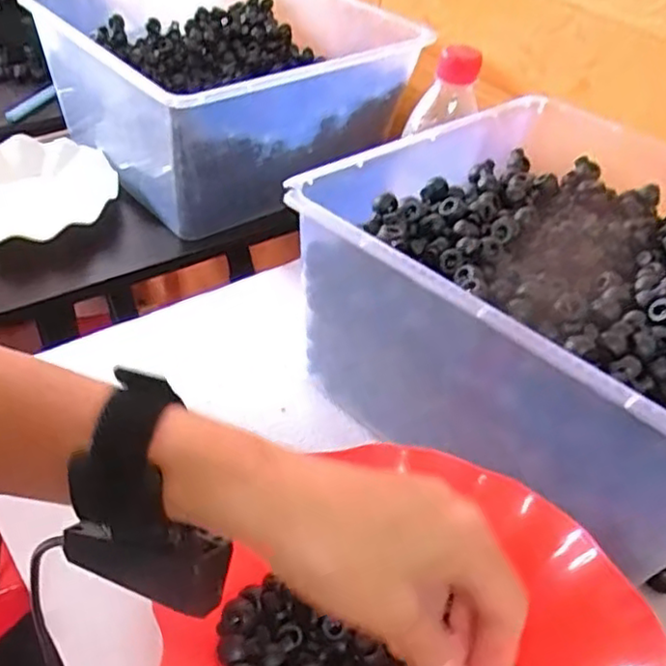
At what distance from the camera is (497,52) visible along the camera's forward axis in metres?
0.689

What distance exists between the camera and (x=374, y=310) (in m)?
0.413

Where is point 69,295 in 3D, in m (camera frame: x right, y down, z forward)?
(-0.230, -0.032, 0.563)

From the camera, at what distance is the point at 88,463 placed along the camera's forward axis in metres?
0.232

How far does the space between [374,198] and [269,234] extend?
0.687 feet

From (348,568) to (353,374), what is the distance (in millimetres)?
225

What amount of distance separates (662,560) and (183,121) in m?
0.442

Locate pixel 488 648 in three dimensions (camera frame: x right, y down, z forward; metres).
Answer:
(0.063, 0.129, 0.268)

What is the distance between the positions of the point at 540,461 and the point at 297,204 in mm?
198

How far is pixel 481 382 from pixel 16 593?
1.724 feet

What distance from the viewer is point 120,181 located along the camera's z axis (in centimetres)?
65.9

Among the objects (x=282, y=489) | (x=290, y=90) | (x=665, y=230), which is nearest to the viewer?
(x=282, y=489)

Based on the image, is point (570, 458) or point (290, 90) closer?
point (570, 458)

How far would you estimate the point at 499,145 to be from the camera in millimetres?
572

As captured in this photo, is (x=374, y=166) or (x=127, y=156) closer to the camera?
(x=374, y=166)

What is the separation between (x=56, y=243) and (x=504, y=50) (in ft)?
1.480

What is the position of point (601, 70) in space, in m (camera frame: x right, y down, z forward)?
(0.217, -0.212, 0.617)

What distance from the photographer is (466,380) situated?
381 mm

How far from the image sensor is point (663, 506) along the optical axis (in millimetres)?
340

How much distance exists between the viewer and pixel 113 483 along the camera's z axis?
235 mm

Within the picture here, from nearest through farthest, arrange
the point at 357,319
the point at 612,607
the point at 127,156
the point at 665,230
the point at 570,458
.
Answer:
the point at 612,607 < the point at 570,458 < the point at 357,319 < the point at 665,230 < the point at 127,156

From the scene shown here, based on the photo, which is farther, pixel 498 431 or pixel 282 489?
pixel 498 431

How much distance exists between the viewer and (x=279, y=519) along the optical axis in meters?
0.224
